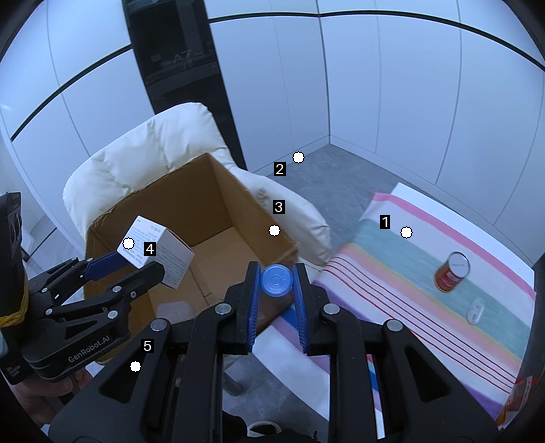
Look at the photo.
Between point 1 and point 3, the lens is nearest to point 3.
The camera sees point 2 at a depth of 149.3 cm.
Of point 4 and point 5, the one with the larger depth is point 4.
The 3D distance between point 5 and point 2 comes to 154.0 cm.
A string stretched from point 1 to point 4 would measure 48.7 cm.
